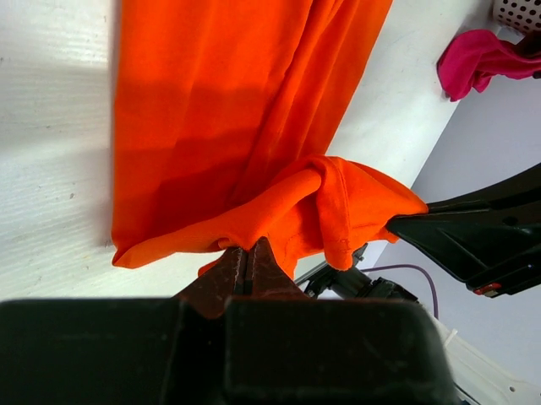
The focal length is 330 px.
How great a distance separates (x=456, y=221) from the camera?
23.9 cm

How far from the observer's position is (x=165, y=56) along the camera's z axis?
0.157 m

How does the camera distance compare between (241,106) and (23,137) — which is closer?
(23,137)

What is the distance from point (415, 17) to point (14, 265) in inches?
14.93

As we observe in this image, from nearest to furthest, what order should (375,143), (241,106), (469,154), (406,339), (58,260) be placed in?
(406,339), (58,260), (241,106), (375,143), (469,154)

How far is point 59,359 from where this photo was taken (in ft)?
0.101

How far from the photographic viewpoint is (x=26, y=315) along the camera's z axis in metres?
0.033

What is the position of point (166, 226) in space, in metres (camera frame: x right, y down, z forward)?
(-0.065, 0.014, 0.223)

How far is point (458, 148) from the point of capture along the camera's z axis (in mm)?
680

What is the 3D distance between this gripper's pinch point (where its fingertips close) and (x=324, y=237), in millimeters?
65

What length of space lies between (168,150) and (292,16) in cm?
10.8

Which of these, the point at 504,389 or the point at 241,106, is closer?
the point at 241,106

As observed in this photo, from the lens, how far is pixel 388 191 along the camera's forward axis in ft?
0.752

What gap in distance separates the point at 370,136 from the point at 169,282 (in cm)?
28.6

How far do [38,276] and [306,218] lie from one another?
15.5cm

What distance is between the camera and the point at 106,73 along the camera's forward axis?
148mm

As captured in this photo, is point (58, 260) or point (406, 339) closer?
point (406, 339)

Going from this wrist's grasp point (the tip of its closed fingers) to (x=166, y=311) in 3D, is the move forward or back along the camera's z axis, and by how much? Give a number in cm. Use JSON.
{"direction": "back", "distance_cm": 11.1}

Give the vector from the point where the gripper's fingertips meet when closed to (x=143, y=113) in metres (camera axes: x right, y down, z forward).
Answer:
(-0.055, -0.063, 0.017)

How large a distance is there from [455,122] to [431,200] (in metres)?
0.178

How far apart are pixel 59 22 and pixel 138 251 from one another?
11.6 centimetres

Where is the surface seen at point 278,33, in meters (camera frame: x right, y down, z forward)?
(0.009, -0.104, 0.198)

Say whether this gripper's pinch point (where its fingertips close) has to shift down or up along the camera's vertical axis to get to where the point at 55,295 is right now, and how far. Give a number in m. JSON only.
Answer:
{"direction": "down", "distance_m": 0.037}

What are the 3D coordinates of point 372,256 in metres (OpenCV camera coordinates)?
(0.272, 0.129, 0.833)

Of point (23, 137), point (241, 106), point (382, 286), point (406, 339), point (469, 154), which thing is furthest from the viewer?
point (469, 154)

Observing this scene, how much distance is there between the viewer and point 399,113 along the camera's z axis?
0.428 metres

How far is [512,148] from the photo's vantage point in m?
0.621
